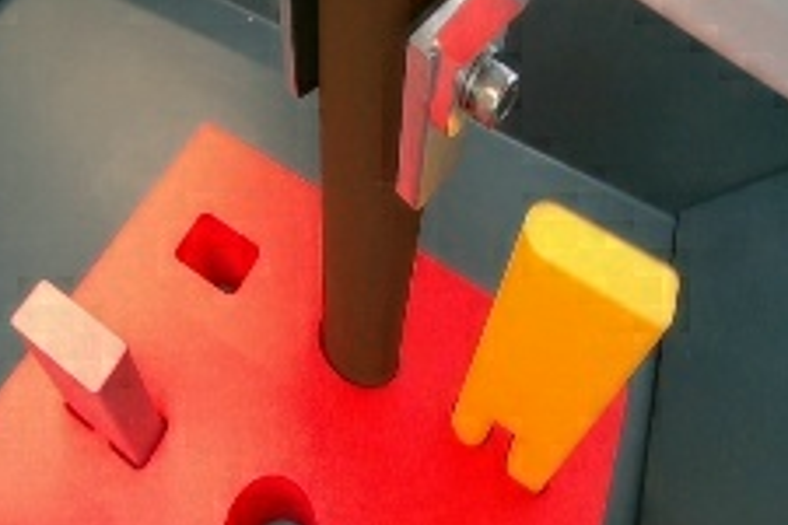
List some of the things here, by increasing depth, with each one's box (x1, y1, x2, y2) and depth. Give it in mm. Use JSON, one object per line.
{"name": "yellow block", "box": [452, 203, 679, 490], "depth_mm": 145}
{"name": "pink rectangular block", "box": [11, 280, 165, 466], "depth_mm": 177}

